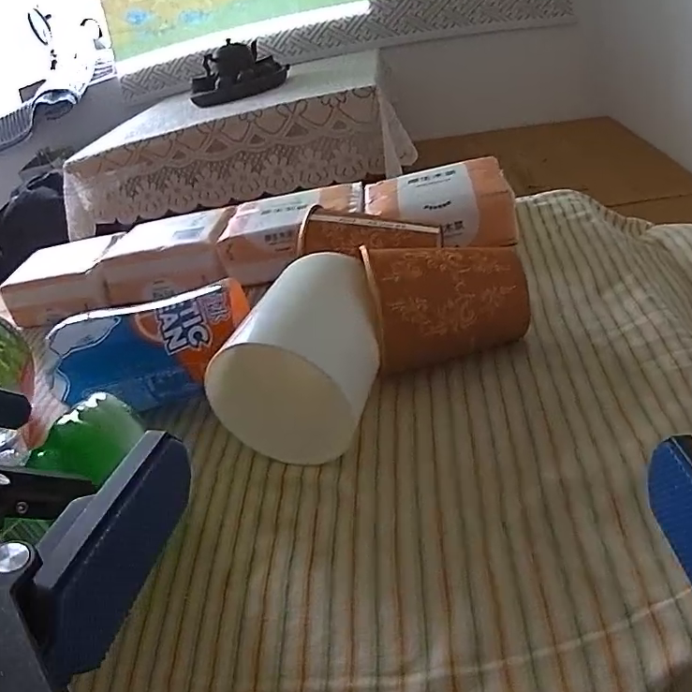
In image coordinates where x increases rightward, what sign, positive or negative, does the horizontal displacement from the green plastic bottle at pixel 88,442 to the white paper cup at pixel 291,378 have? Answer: Positive.
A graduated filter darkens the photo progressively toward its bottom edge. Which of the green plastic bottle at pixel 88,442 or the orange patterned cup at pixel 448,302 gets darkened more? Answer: The green plastic bottle.
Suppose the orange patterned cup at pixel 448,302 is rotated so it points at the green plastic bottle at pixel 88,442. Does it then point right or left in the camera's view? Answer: Left.
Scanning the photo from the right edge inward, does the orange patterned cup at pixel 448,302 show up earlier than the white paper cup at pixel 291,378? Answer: Yes.
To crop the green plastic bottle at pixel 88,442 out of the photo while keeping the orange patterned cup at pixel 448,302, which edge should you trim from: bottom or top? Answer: Bottom.
